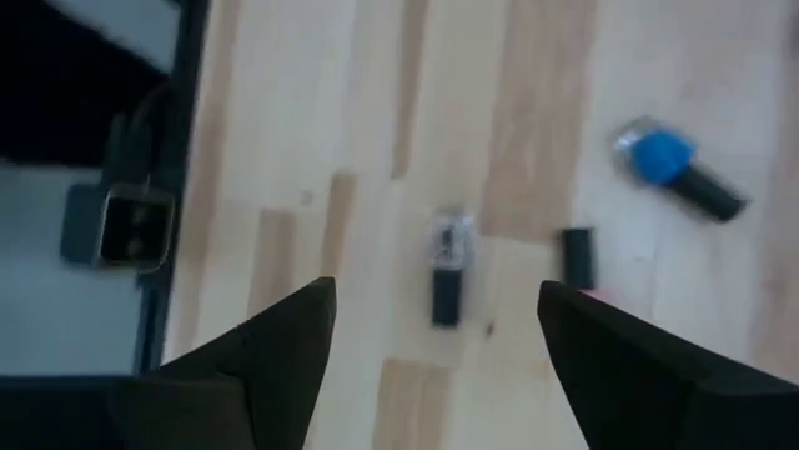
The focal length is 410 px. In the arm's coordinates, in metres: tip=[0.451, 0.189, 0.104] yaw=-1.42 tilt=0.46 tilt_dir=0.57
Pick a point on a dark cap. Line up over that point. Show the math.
Dark cap: pixel (447, 299)
Where the gripper would land: (460, 276)
Gap right in the image ≈ -0.007 m
Gap up in the image ≈ -0.012 m
Image right, in the arm's axes = (cos(yaw), sin(yaw)) = (cos(-1.42), sin(-1.42)) = (0.150, -0.989)
Image up, in the arm's axes = (-sin(yaw), cos(yaw)) = (0.989, 0.150)
Move = gap right * image right + gap up * image up = -0.007 * (0.150, -0.989) + (-0.012) * (0.989, 0.150) = (-0.013, 0.005) m
Goal = tip + move = (0.451, 0.189) + (-0.013, 0.005) = (0.438, 0.194) m
Distance to move = sqrt((-0.013)^2 + 0.005^2) = 0.014 m
Already lined up (within 0.02 m)? 0.014 < 0.02, so yes
